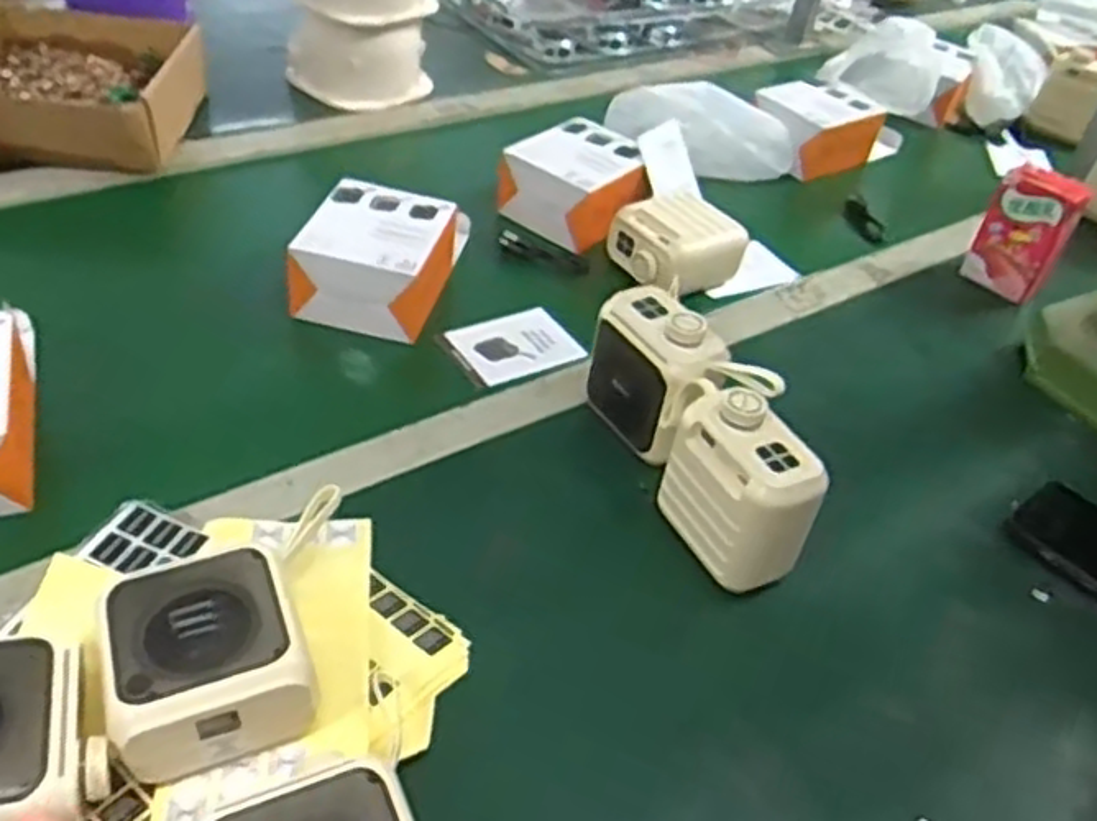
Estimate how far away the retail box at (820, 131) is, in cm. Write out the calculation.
Edge pixels: (759, 108), (882, 108)
Physical span ≈ 13.3 cm
Span in pixels = 882 - 759 = 123 px
Focal length ≈ 950 px
Distance = focal length × physical span / span in pixels = 950 × 13.3 / 123 = 102.7 cm
